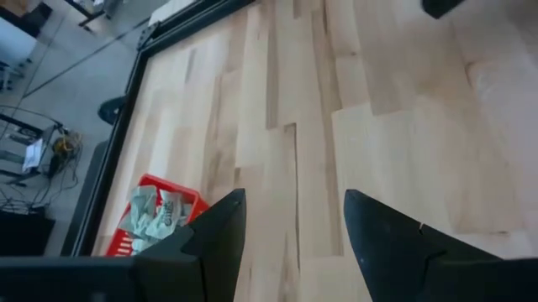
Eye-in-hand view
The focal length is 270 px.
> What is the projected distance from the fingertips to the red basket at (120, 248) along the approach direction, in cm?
17.3cm.
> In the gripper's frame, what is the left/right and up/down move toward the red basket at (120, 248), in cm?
Shift 19.5cm left and 16.7cm down.
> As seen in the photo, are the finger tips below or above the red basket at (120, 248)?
In the photo, the finger tips are above the red basket at (120, 248).
